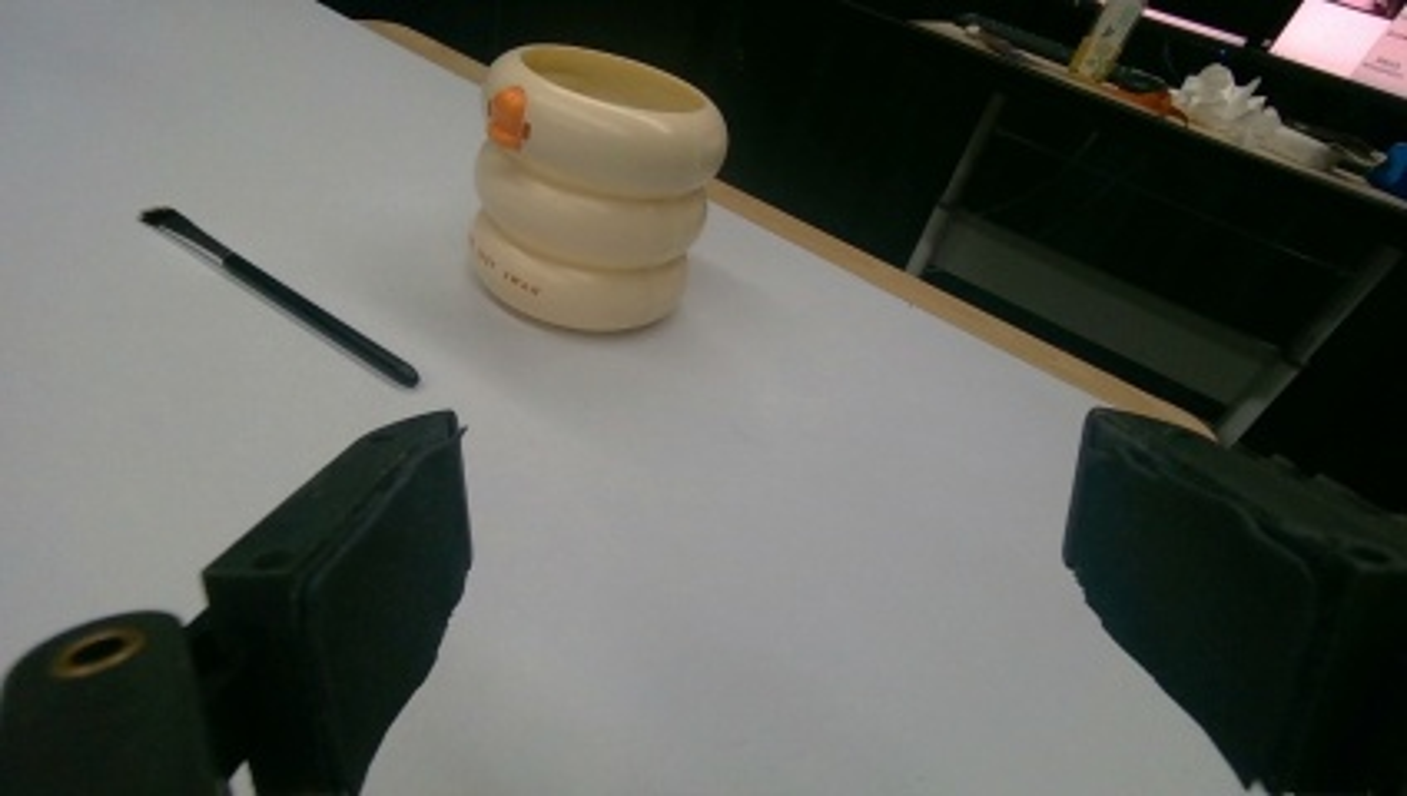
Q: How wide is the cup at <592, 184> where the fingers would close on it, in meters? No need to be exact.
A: 0.10 m.
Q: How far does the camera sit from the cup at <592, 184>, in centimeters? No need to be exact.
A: 28 cm.
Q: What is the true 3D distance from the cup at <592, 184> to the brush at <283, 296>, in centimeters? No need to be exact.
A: 13 cm.
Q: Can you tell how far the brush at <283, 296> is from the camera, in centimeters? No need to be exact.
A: 28 cm.
